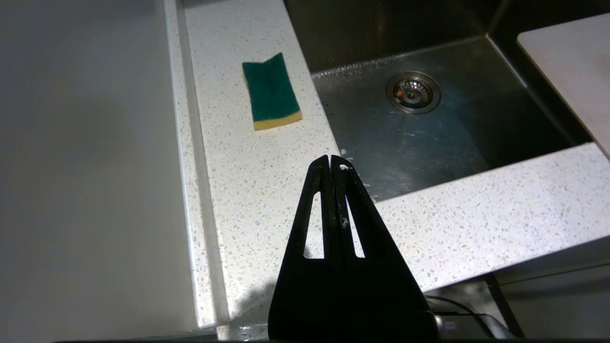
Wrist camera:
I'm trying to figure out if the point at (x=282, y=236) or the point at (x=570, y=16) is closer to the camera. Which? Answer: point at (x=282, y=236)
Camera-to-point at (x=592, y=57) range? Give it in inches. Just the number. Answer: 18.2
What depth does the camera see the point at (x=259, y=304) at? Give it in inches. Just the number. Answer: 11.9
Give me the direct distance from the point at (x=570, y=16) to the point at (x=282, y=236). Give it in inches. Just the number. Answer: 25.4
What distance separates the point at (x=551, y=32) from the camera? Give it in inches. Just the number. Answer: 19.1
